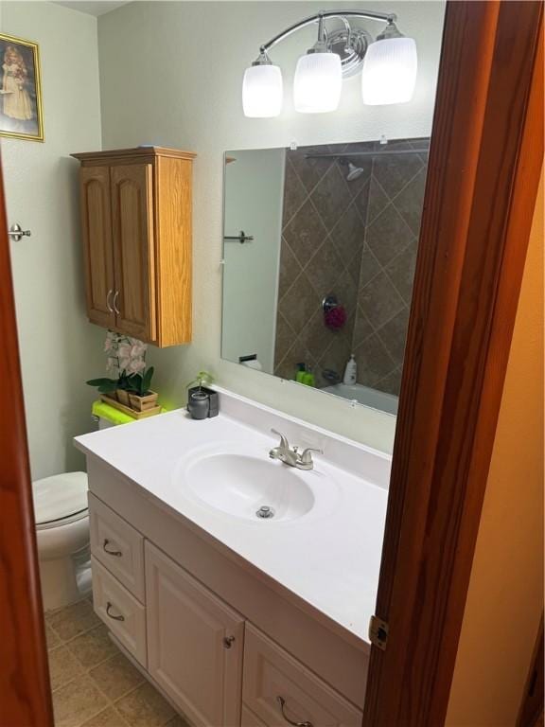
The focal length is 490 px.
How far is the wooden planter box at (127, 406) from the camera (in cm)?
207.2
